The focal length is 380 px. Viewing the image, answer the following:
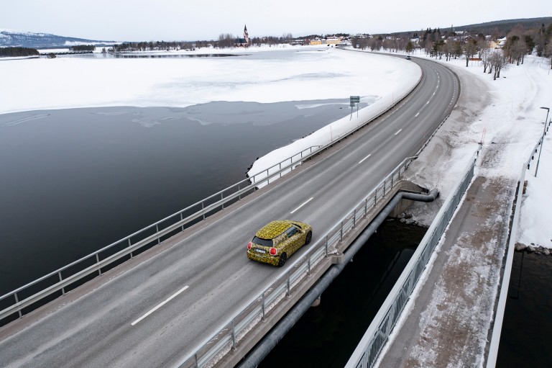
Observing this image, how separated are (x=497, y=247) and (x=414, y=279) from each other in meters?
5.71

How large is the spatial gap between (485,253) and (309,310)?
8.56 metres

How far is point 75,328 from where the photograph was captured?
543 inches

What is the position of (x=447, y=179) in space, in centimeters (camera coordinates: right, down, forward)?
(1311, -33, 2938)

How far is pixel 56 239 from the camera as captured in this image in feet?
84.9

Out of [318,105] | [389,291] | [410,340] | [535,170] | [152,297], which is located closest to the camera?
[410,340]

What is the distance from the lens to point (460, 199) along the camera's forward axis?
2327cm

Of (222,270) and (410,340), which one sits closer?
(410,340)

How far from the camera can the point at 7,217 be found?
29.1 m

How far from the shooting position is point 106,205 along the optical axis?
30656 millimetres

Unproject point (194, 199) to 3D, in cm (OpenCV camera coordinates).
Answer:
(-667, 123, 3142)

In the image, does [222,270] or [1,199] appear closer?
[222,270]

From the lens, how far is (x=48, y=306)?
594 inches

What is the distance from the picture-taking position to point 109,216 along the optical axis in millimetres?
28891

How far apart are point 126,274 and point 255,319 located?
6714 millimetres

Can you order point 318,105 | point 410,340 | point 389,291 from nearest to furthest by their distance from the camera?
point 410,340
point 389,291
point 318,105

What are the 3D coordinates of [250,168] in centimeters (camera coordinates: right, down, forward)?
(-248, -154, 3741)

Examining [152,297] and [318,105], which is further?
[318,105]

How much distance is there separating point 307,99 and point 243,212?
52668 millimetres

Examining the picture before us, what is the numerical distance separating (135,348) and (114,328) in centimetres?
151

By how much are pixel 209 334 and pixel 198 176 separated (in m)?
24.6

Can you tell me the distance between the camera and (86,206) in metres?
30.6

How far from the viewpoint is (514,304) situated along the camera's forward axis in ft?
61.0
